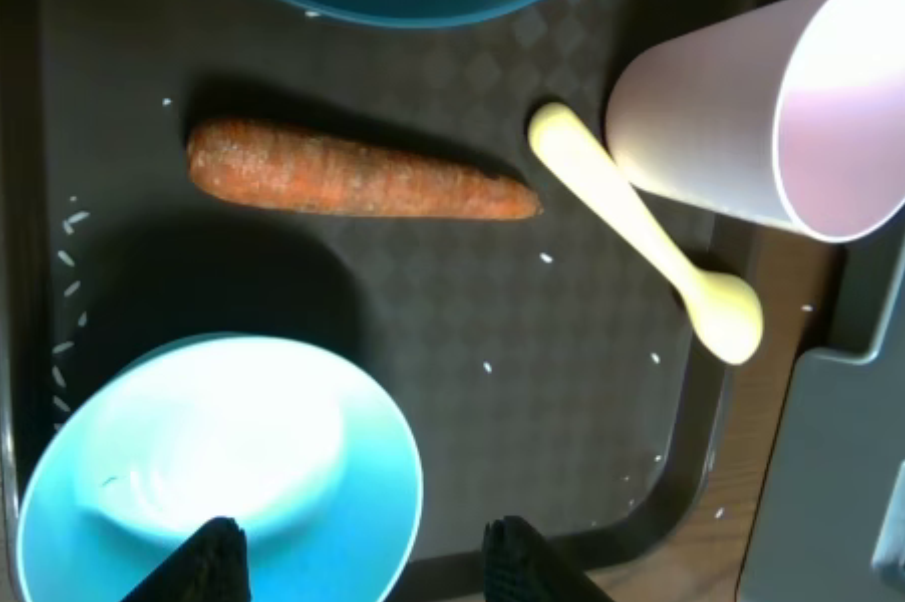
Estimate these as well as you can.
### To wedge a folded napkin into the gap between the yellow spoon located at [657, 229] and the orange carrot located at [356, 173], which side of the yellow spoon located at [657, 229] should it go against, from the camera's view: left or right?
Left.

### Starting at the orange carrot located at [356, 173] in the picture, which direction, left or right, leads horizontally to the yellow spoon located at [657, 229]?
Right.

